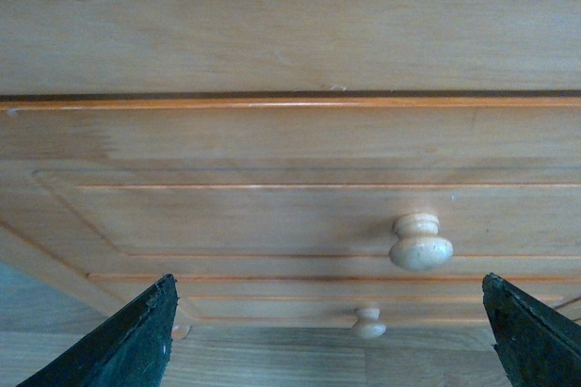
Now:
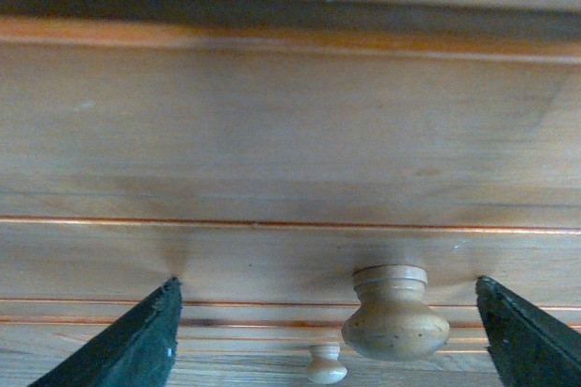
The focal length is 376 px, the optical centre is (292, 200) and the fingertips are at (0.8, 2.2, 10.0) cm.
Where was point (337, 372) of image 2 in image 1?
[378, 327]
